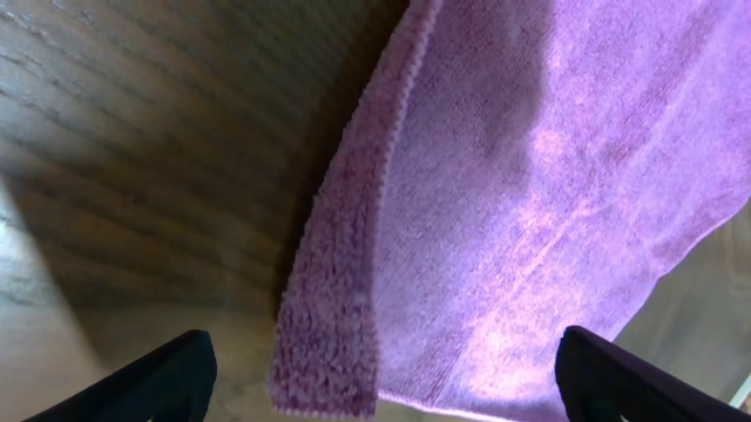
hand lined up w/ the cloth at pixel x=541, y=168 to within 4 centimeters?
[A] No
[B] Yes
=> A
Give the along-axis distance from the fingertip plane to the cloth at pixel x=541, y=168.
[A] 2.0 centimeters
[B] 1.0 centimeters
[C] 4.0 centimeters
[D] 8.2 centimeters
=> D
